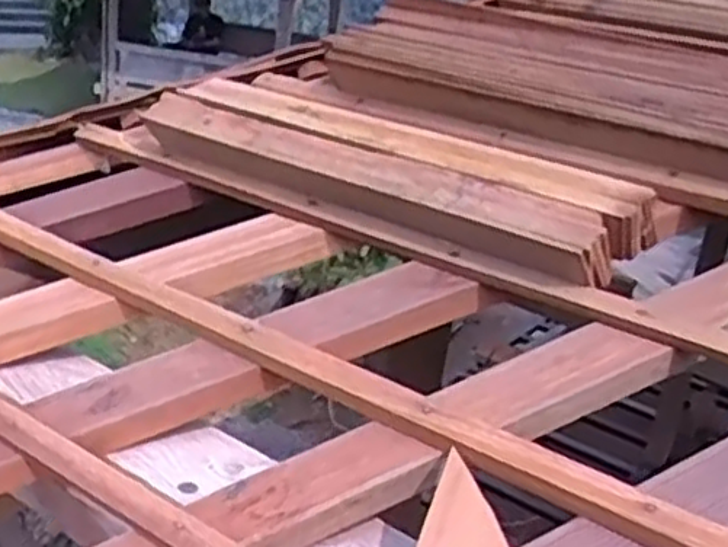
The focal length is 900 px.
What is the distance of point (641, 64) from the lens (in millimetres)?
1094

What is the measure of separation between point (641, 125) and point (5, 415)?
2.427 ft

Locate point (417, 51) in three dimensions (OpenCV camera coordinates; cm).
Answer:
(7.0, -29.1, 119.1)

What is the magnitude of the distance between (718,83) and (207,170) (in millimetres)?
616

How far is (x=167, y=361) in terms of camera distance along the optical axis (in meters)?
0.94

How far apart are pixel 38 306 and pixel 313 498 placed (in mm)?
469

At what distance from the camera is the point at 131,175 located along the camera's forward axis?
125.7 cm

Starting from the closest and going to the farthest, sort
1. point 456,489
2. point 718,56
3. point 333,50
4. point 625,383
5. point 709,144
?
point 456,489, point 625,383, point 709,144, point 718,56, point 333,50

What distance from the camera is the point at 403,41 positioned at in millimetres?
1217

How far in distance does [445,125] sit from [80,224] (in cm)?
58.9

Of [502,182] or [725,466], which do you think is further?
[502,182]

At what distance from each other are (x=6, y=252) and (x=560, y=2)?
31.82 inches

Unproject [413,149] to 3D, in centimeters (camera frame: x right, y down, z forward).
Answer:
(5.5, -13.8, 100.6)

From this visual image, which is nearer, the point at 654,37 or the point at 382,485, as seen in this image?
the point at 382,485

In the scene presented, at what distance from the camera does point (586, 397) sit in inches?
33.66

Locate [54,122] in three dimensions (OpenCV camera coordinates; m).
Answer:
(-0.457, -0.222, 1.321)

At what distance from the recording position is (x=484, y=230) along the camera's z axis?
0.91 metres

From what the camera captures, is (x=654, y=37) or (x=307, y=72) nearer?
(x=654, y=37)

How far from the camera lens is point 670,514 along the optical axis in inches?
27.60

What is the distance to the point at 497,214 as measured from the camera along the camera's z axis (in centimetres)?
91.5

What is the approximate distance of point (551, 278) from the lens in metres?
0.91

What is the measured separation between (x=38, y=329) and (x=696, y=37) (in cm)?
86.7

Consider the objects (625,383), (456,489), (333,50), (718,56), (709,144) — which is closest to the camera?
(456,489)
